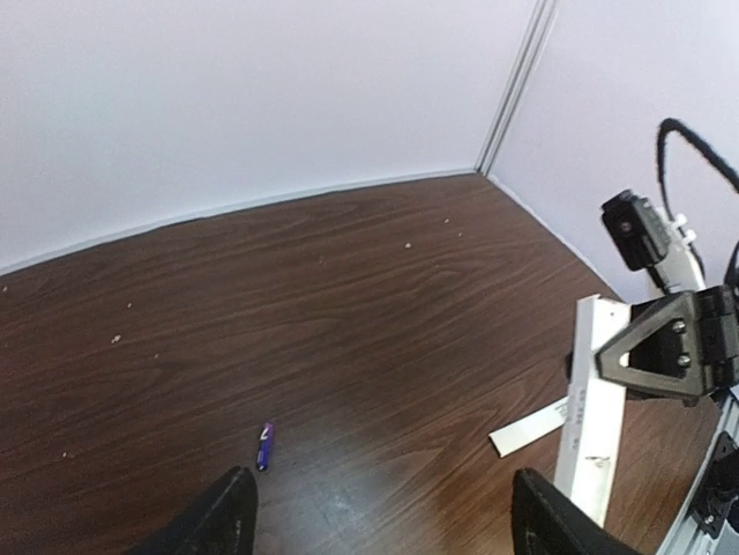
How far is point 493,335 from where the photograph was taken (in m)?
0.486

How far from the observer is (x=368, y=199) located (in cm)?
64.2

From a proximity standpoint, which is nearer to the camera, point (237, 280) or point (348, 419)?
point (348, 419)

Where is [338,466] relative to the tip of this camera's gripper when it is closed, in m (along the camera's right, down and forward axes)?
(-0.039, 0.109, 0.237)

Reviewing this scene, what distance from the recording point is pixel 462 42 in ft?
1.932

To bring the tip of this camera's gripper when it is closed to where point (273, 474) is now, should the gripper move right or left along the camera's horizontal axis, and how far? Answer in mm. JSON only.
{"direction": "left", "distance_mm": 96}

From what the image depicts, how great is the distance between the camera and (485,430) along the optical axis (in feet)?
1.267

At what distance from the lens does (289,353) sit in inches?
15.87

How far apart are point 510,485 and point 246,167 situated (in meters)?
0.545

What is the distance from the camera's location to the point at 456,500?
0.327 meters

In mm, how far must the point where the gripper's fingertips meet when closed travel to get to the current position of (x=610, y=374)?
152

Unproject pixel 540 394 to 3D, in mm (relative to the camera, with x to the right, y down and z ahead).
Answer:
(195, 127, 433)

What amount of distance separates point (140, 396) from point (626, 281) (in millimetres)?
772

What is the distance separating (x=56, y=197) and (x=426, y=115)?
2.053 ft

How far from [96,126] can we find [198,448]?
0.395 metres

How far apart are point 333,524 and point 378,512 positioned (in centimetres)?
4.2

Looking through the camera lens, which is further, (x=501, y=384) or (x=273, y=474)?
(x=501, y=384)

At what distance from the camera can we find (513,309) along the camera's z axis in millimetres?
528

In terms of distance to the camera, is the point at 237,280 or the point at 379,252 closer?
the point at 237,280

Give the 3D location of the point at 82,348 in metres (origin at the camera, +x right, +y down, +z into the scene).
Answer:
(-0.326, 0.065, 0.338)

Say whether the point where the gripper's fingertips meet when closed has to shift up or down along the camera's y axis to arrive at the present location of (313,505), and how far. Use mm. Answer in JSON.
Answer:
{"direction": "down", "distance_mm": 134}

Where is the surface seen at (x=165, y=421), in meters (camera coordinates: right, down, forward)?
(-0.203, 0.125, 0.316)

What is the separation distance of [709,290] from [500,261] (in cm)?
41.9

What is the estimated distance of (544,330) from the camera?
51.3 cm

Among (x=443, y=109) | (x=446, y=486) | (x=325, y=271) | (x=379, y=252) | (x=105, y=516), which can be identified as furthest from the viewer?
(x=443, y=109)

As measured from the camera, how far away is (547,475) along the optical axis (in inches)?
14.12

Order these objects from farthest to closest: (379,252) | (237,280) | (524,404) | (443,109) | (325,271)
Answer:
(443,109)
(379,252)
(325,271)
(237,280)
(524,404)
